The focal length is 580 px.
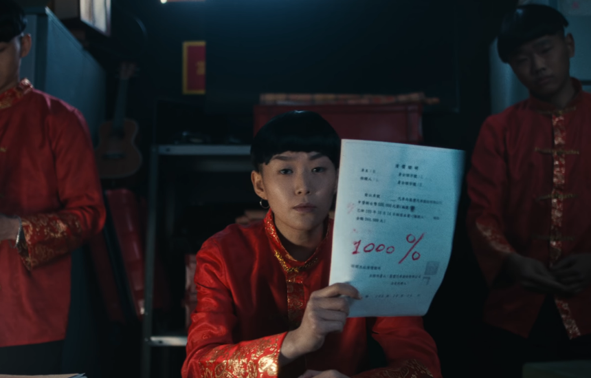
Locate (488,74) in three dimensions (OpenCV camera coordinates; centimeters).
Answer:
(88, -52, 265)

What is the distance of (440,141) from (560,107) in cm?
78

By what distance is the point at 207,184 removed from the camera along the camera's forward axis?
2.74m

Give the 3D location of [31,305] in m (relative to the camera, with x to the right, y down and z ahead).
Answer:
(-0.76, 0.34, 1.65)

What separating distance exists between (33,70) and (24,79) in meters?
0.24

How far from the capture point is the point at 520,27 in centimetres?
199

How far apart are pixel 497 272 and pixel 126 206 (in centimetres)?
146

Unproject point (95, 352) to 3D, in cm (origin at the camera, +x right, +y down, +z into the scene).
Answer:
(-83, 68, 237)

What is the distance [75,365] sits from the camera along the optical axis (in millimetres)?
2166

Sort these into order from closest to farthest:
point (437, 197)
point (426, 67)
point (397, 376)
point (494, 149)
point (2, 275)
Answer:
point (437, 197), point (397, 376), point (2, 275), point (494, 149), point (426, 67)

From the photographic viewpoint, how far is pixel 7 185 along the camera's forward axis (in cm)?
171

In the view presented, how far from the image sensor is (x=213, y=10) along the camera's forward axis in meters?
2.48

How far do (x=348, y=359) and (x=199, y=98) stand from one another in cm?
185

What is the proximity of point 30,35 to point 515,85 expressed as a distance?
179 centimetres

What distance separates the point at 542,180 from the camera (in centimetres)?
188

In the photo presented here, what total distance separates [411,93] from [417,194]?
62.7 inches

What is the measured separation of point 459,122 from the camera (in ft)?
8.76

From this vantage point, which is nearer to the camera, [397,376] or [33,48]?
[397,376]

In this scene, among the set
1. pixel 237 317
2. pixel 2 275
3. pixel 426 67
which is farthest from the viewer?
pixel 426 67

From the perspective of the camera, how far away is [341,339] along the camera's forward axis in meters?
1.25

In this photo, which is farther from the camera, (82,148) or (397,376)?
(82,148)

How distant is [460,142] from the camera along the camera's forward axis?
267 cm

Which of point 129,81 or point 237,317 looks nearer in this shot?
point 237,317
